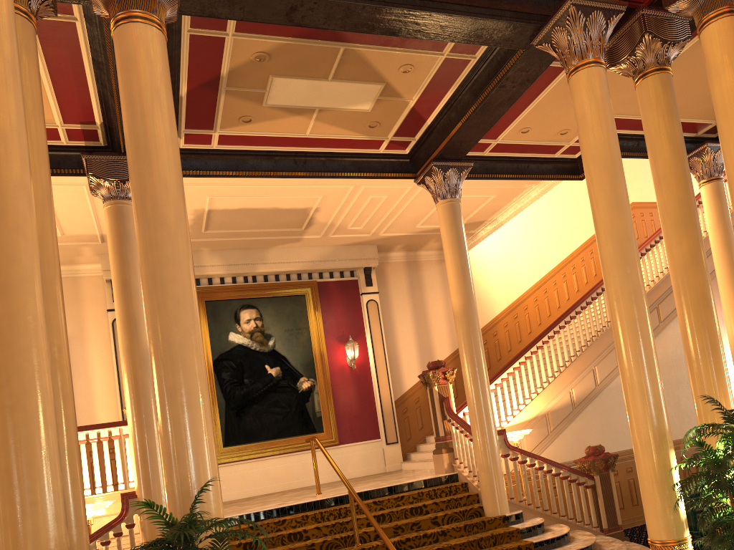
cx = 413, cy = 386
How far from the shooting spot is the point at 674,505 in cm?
550

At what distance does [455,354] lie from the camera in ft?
46.7

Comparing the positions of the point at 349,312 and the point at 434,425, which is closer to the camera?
the point at 434,425

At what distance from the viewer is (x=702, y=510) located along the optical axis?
8.24 metres

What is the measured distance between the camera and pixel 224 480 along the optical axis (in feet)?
38.8

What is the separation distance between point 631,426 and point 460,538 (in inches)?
125

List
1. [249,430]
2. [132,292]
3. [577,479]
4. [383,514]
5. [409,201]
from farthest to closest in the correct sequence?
[249,430] > [409,201] > [577,479] > [383,514] > [132,292]

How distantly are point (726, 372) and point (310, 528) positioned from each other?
16.8 ft

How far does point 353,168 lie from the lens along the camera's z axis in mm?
8727

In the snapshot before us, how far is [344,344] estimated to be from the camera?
42.0 feet

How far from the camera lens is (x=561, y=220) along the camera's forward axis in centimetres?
1586

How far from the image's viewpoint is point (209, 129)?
7.45 metres

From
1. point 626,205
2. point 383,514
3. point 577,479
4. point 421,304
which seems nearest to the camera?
point 626,205

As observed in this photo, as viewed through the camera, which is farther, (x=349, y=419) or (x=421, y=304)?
(x=421, y=304)

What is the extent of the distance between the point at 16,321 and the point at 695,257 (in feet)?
18.2

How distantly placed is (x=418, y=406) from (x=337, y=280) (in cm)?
326

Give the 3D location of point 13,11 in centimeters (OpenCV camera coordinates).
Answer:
(-223, -205, 341)

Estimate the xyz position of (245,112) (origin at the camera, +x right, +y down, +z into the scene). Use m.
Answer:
(-2.02, -3.17, 7.23)

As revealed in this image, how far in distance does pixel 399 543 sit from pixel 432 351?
687 cm

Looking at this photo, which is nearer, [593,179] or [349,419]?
[593,179]

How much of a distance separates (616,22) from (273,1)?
317cm

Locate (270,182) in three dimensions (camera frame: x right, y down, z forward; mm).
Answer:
(-2241, -3080, 9415)

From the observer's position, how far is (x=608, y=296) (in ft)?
19.0
